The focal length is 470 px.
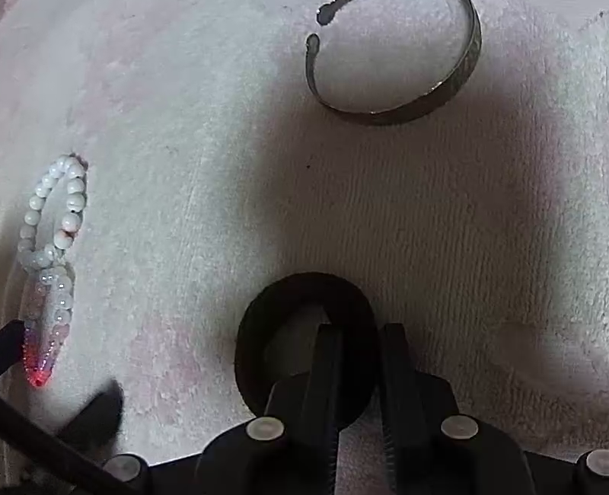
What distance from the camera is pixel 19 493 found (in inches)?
5.17

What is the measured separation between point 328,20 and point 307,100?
35mm

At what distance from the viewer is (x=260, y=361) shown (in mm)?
138

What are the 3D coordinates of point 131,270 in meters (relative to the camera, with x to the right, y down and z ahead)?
(-0.070, 0.010, 0.180)

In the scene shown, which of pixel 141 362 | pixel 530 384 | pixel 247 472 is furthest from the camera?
pixel 141 362

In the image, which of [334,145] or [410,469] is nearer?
[410,469]

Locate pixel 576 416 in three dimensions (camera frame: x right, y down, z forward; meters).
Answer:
(0.065, 0.043, 0.096)

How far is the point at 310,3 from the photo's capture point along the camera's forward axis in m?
0.17

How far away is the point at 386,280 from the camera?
12.8 cm

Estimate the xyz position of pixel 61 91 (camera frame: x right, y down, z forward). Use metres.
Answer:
(-0.160, -0.097, 0.262)

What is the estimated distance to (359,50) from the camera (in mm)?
151

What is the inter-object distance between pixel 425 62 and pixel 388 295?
0.07 meters

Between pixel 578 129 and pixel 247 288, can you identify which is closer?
pixel 578 129

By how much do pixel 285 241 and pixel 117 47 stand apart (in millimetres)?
175

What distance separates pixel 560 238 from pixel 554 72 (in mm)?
52

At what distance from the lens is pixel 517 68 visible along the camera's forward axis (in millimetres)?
123

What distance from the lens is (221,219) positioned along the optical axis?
0.532 feet

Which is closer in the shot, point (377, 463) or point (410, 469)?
point (410, 469)

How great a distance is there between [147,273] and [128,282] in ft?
0.04

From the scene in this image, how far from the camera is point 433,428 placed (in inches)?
3.12

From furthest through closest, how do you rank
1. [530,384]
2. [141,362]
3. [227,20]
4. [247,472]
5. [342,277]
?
1. [227,20]
2. [141,362]
3. [342,277]
4. [530,384]
5. [247,472]

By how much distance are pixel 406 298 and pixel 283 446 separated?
0.06 metres

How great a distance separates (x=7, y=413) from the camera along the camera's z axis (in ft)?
0.15
